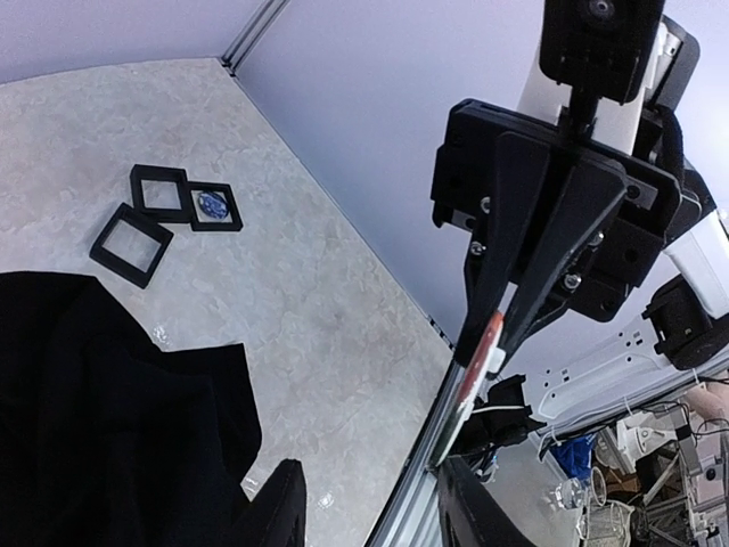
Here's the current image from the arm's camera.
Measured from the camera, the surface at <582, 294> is 0.147 metres away.
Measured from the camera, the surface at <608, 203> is 0.109 metres away.
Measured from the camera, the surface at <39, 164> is 0.323 metres away.
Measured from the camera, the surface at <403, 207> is 0.688 metres away.
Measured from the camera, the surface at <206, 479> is 0.215 metres away.
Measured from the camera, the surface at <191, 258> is 0.423 metres away.
